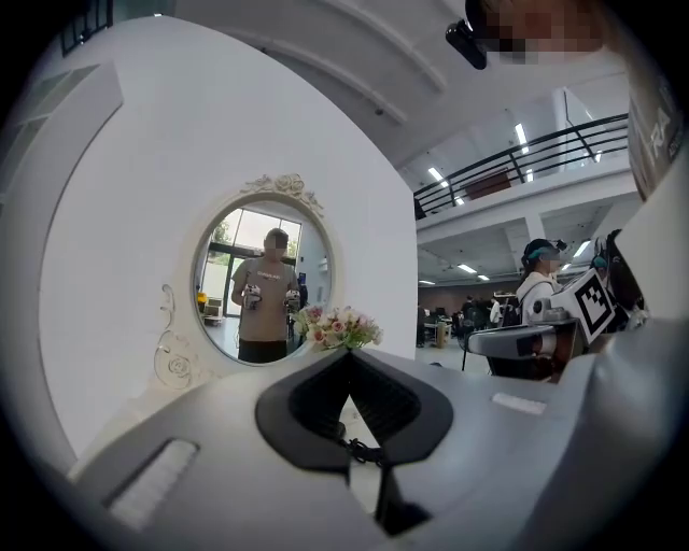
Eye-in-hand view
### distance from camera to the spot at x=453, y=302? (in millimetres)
4530 millimetres.

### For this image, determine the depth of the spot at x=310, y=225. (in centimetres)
59.8 centimetres.

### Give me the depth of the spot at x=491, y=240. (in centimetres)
239.7 centimetres.

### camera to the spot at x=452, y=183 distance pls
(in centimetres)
254.0 centimetres.

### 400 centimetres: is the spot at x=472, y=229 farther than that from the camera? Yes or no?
No.

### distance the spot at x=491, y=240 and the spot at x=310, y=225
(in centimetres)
333.4 centimetres.

